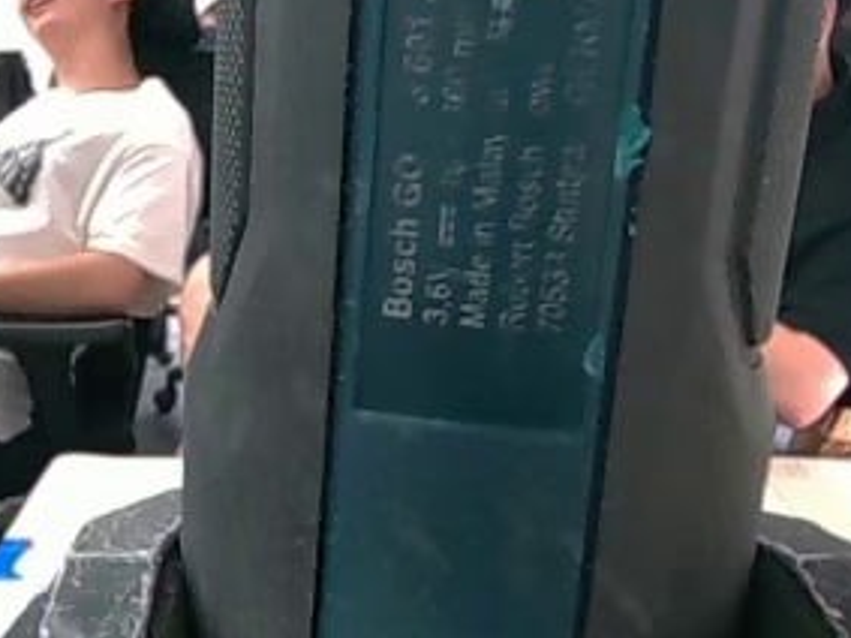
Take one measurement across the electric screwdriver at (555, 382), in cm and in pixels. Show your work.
Real span: about 3.3 cm
Opposite edges: (196, 360), (766, 396)
Span in pixels = sqrt((766 - 196)^2 + (396 - 360)^2) = 571 px
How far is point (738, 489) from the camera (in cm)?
7.0
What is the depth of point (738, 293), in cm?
6.6
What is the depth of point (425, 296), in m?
0.06
